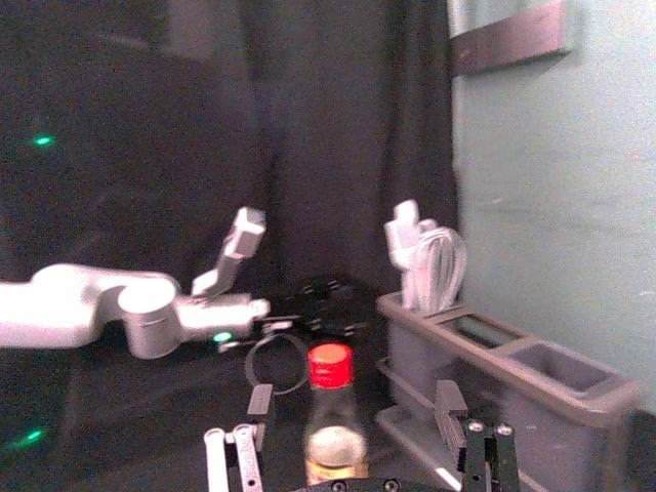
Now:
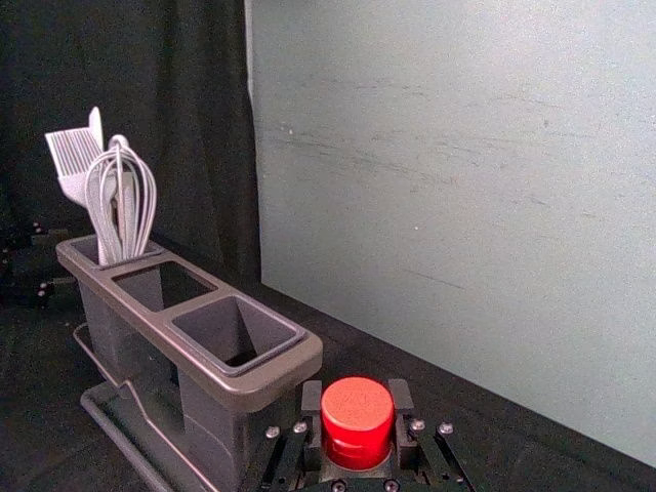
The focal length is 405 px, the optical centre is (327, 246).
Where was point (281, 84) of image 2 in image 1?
[488, 159]
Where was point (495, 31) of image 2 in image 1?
out of view
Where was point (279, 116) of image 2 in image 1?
[485, 187]
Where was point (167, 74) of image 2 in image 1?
[390, 159]
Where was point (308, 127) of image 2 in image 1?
[516, 196]
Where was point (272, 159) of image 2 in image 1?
[476, 225]
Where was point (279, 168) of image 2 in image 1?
[483, 233]
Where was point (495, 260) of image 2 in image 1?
out of view
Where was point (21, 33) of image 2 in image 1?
[298, 142]
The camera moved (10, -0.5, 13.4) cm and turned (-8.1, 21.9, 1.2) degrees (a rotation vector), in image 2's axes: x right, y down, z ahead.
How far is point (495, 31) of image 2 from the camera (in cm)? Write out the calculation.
In image 1: out of view, so can't triangulate
Depth by eye ≈ 60.0 cm
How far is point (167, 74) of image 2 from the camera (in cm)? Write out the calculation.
In image 1: (390, 159)
Lens distortion: small
Corrected for the turn = (390, 159) rotated by (8.1, -21.9, -1.2) degrees = (230, 95)
Shift in x = 230 − 167 = 63 px
Pixels from centre = 230 − 327 = -97 px
Depth = (focal length × move right − pixels from centre × move ahead) / shift = (405 × 10 − (-97) × 13.4) / 63 = (4050 − (-1299.8)) / 63 = 5349.8 / 63 = 84.9 cm
